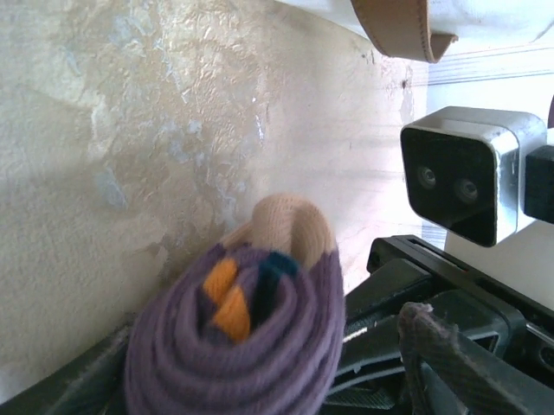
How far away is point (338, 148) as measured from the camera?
22.0cm

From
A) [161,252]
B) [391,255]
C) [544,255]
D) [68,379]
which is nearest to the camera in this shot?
[68,379]

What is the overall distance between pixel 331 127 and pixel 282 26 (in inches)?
2.91

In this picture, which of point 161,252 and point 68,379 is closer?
point 68,379

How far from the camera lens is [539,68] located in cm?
54.1

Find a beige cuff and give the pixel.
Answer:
(290, 226)

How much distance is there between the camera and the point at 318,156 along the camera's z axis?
193 millimetres

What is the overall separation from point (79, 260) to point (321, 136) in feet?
0.483

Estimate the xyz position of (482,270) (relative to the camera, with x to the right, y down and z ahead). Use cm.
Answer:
(8.8, 2.7, 14.1)

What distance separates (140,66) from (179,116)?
1.8 centimetres

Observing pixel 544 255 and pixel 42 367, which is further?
pixel 544 255

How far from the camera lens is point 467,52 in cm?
57.8

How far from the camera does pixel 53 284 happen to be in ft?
0.239

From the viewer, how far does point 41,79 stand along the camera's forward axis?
68mm

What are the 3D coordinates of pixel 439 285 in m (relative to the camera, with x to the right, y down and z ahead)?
(0.066, 0.032, 0.133)

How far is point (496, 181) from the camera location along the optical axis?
0.103 meters

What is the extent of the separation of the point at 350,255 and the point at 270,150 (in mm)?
141

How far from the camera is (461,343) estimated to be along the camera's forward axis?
68 millimetres
